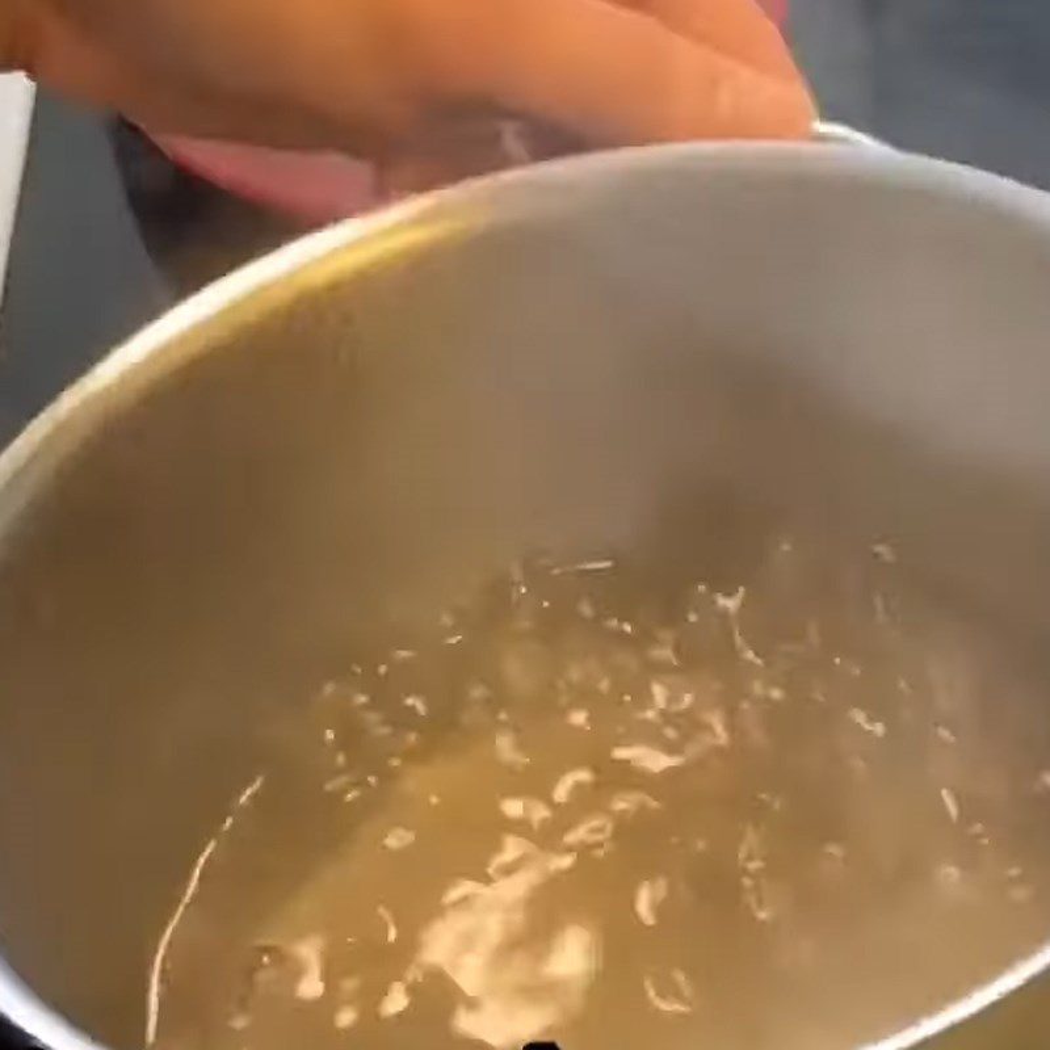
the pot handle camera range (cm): 65.1
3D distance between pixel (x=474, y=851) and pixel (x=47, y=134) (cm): 18.5
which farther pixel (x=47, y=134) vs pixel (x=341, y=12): pixel (x=47, y=134)
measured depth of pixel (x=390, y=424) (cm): 68.1
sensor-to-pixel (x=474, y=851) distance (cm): 70.0
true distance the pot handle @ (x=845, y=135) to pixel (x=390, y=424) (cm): 11.1
